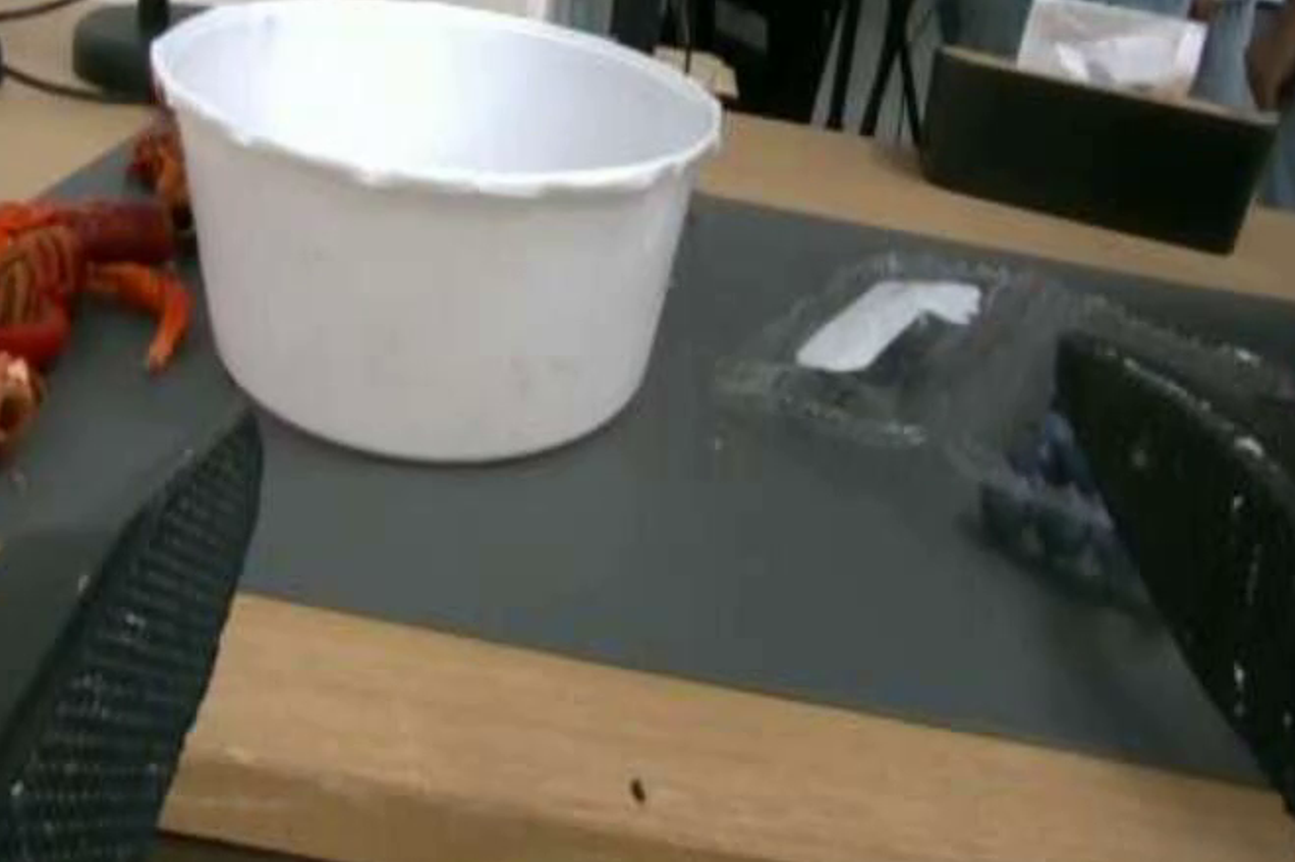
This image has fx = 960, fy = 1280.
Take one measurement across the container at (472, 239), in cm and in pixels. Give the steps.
Actual span ≈ 17.2 cm
Edges: (194, 194), (669, 271)
Span in the image = √((669 − 194)² + (271 − 194)²) = 481 px
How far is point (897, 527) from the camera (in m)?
0.356
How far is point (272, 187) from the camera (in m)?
0.306
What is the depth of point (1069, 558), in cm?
34.2
